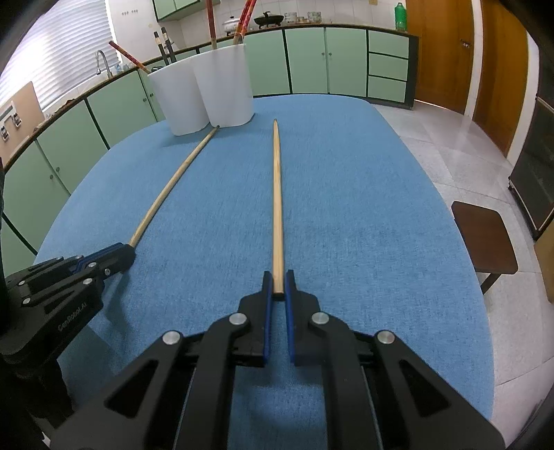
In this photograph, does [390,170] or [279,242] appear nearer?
[279,242]

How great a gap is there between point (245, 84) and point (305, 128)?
107mm

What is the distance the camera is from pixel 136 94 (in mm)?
1090

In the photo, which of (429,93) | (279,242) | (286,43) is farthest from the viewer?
(429,93)

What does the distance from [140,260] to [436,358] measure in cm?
22.5

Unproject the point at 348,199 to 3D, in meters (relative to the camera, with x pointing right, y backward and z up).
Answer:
(0.057, -0.165, 0.022)

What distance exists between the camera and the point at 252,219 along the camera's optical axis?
0.163 meters

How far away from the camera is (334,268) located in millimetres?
128

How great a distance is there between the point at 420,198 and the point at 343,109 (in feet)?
0.685

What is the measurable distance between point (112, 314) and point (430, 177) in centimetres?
126.6

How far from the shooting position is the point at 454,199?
0.778 m

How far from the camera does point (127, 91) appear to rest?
0.999 m

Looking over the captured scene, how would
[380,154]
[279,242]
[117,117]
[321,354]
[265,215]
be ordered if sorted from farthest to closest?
[117,117], [380,154], [265,215], [279,242], [321,354]

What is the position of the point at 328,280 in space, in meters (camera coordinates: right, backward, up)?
(0.030, -0.124, -0.033)

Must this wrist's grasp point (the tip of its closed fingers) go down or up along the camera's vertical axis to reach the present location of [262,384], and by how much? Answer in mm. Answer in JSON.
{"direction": "down", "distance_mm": 46}

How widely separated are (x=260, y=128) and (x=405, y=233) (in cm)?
22.3

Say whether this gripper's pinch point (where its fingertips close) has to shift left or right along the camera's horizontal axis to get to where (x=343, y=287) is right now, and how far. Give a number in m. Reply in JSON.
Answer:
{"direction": "right", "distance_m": 0.038}

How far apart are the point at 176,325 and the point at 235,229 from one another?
0.082 m

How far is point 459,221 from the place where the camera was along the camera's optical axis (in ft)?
1.465

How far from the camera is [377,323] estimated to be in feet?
0.333

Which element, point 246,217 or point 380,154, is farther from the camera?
point 380,154

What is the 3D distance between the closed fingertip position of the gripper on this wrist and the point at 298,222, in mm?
49

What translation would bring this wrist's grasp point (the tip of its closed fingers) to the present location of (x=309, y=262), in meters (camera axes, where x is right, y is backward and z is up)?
(0.019, -0.004, 0.014)

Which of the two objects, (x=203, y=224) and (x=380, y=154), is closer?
(x=203, y=224)

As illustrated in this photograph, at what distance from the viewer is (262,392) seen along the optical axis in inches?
3.36

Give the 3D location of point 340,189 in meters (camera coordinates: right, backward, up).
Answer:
(0.053, -0.173, 0.031)

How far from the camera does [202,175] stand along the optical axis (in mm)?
213
